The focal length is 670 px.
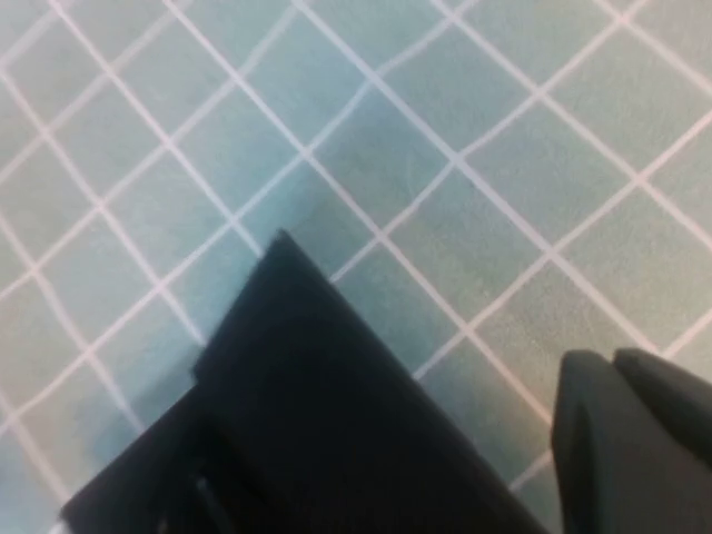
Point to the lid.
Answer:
[324,423]

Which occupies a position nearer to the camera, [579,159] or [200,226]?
[579,159]

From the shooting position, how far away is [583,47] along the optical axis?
275 millimetres

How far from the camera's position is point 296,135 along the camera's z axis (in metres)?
0.298

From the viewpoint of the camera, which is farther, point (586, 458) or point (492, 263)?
point (492, 263)

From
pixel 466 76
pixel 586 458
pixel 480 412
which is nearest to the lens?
pixel 586 458

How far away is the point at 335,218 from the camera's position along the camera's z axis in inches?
11.20

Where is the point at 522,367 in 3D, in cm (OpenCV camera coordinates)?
(6.3, 3.2, 25.1)

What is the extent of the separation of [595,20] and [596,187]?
0.237 feet

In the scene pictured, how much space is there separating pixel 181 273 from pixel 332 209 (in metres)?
0.072

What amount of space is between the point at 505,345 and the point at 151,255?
0.159 m

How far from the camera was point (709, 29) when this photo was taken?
0.868ft

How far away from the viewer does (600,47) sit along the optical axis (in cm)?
27.4

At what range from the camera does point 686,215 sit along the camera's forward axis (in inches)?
9.84

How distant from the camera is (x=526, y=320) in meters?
0.255

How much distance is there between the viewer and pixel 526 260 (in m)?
0.260

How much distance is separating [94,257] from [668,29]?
10.28 inches

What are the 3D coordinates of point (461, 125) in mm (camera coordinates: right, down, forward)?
(45, -65, 280)
